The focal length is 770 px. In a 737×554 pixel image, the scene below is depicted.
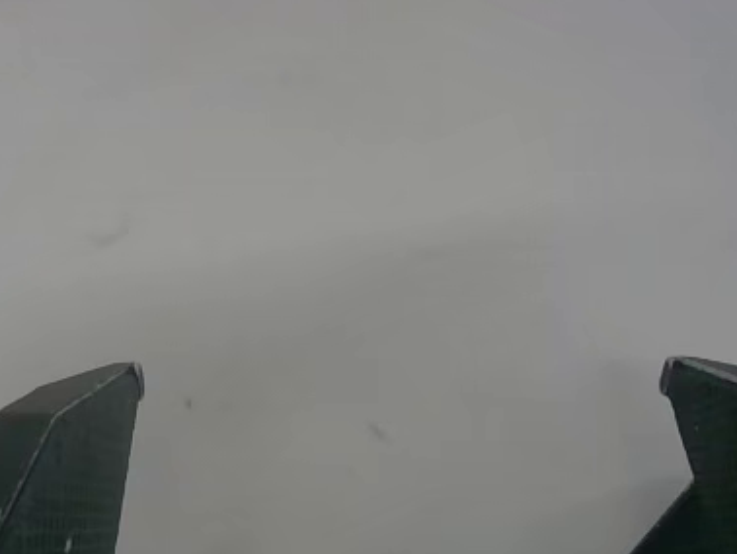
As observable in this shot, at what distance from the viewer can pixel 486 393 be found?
0.120 m

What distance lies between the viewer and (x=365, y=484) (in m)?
0.116

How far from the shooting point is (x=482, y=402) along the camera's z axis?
11.9 centimetres

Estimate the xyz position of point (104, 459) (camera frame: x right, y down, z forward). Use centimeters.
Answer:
(-3.0, 2.1, 8.5)

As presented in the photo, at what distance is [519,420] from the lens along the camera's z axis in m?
0.117

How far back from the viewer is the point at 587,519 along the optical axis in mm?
108

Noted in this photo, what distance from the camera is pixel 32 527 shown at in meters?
0.063

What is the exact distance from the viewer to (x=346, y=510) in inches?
4.47

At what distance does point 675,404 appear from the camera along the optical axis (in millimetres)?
102

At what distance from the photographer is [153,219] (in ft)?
0.520
